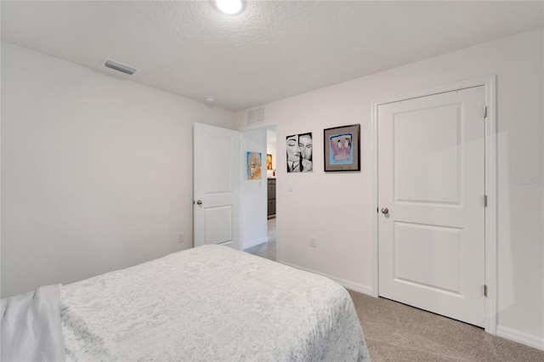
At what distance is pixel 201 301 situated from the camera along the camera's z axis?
1.15m

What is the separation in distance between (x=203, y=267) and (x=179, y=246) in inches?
66.2

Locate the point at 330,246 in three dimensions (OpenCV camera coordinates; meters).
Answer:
(0.71, 0.79, 2.81)

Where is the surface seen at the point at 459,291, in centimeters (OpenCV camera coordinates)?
(163, 96, 201)

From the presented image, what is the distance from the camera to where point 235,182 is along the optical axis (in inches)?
145

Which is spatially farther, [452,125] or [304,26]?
[452,125]

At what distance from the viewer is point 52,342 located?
0.82 meters

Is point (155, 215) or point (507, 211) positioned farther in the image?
point (155, 215)

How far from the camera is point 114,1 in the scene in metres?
1.46

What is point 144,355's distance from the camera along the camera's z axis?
31.6 inches

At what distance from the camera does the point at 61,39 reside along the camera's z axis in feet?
6.07

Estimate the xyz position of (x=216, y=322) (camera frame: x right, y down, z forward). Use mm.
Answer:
(-235, 598, 978)

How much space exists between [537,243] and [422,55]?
1744 mm

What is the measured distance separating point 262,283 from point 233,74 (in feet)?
6.86

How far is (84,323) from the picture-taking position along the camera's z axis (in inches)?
38.0

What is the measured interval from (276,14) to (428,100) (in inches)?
61.7

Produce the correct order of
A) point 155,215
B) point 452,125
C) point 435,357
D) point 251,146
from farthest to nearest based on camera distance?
point 251,146 → point 155,215 → point 452,125 → point 435,357

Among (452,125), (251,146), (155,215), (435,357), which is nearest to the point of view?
(435,357)

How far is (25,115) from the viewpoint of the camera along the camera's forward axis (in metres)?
1.97

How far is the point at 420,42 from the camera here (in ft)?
6.22

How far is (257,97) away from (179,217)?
1934mm

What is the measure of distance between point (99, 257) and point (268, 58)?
258 centimetres

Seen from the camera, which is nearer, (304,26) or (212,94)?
(304,26)
